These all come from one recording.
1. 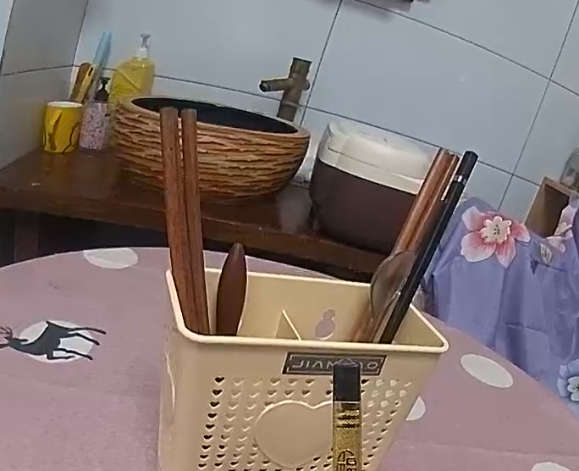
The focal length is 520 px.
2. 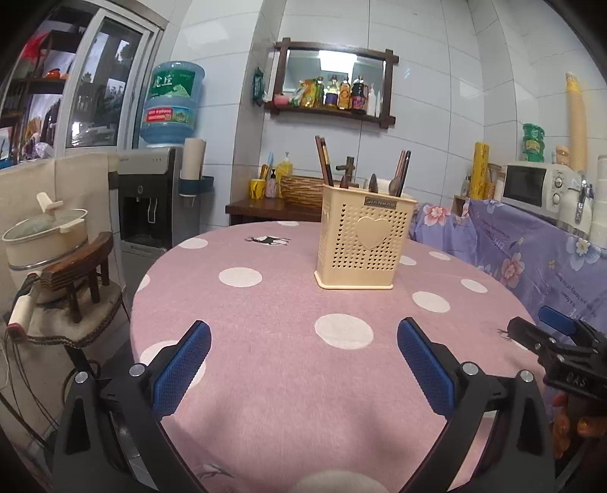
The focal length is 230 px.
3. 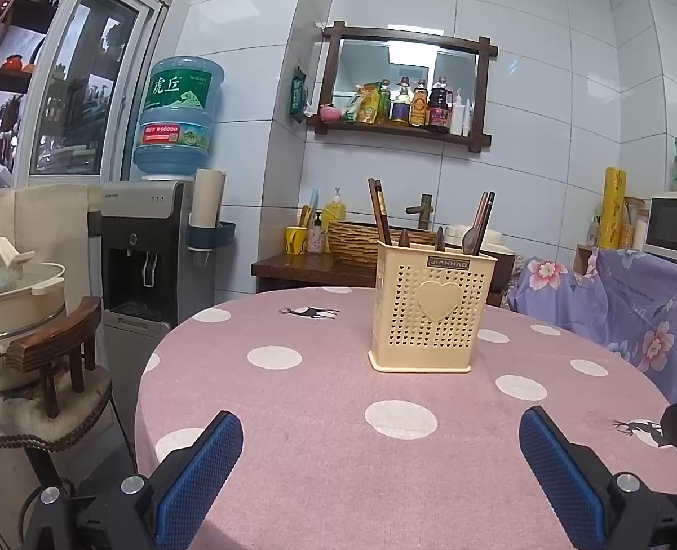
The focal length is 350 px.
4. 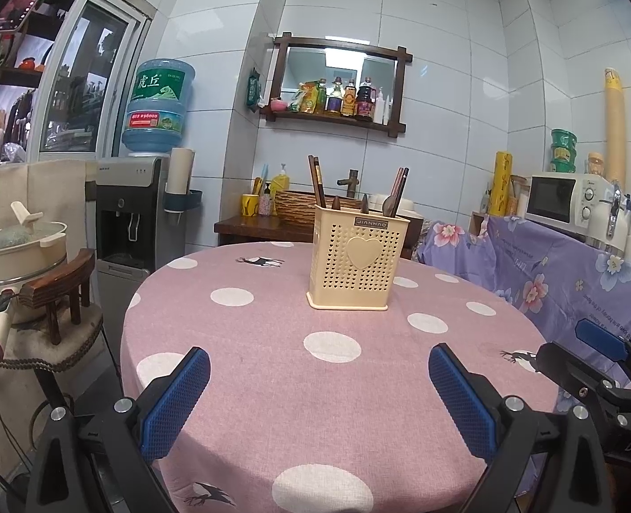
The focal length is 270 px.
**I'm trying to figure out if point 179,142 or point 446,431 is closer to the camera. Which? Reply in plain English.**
Point 446,431 is closer.

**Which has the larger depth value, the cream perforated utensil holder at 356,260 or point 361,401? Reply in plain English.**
The cream perforated utensil holder at 356,260 is further away.

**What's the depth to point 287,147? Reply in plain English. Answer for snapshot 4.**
Maybe 139.0 centimeters.

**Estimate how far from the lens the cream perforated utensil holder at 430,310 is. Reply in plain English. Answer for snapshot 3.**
Maybe 39.7 centimeters.

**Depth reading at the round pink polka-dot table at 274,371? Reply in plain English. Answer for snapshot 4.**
Close to 26.0 centimeters.

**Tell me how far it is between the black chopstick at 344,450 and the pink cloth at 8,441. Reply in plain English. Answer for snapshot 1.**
Approximately 30.2 centimeters.

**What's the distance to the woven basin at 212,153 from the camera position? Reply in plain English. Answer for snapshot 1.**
I'd estimate 85.4 centimeters.

